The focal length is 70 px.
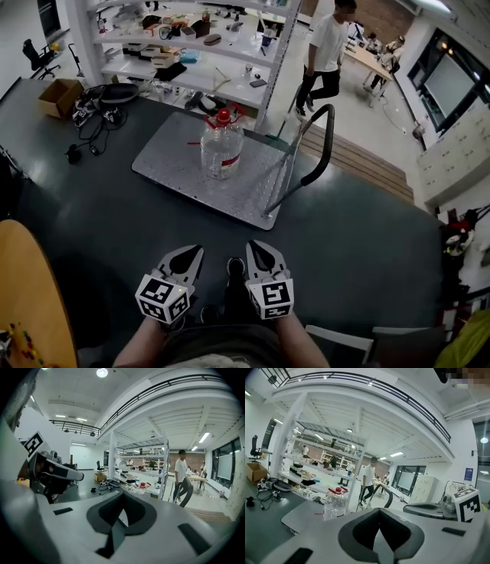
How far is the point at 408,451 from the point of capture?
3340 millimetres

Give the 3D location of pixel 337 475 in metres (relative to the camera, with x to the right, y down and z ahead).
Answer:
(-0.580, 0.173, 1.327)

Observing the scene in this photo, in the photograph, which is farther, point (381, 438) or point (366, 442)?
point (381, 438)

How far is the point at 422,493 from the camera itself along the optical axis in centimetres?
235.7

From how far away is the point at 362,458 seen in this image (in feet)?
4.560

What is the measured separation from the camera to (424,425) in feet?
4.706

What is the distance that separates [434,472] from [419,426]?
2455 millimetres

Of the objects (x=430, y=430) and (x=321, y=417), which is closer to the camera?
(x=430, y=430)

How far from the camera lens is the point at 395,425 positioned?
81.27 inches

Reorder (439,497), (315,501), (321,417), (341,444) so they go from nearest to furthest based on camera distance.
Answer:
(315,501) → (439,497) → (321,417) → (341,444)

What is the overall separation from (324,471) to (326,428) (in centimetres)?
94.6

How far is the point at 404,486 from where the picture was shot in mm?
4540

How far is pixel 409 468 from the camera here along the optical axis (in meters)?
4.683

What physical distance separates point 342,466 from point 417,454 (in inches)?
198.95

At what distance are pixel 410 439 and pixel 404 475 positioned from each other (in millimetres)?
3430

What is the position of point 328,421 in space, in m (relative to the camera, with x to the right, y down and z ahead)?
(-1.891, -2.160, 3.029)

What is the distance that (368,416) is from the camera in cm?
211.8

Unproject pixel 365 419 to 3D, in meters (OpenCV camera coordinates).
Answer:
(-0.100, -1.640, 2.280)

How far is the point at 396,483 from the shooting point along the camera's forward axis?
516.3 centimetres

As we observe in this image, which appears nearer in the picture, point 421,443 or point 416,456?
point 421,443

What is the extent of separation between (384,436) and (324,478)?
3812 mm

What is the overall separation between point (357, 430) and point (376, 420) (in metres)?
1.034

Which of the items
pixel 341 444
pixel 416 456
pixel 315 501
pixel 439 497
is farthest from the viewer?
pixel 341 444
